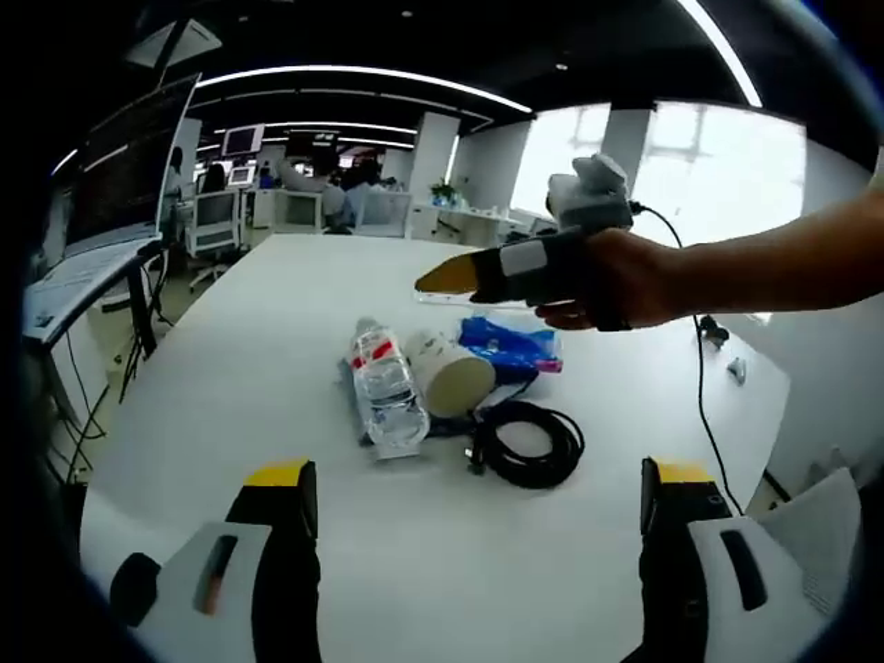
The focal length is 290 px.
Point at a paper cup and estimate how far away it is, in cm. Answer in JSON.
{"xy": [456, 379], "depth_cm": 25.7}
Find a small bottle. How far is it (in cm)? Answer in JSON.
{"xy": [394, 415], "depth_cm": 23.9}
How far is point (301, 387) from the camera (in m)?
0.274
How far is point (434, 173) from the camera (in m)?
5.109
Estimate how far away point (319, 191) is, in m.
1.815
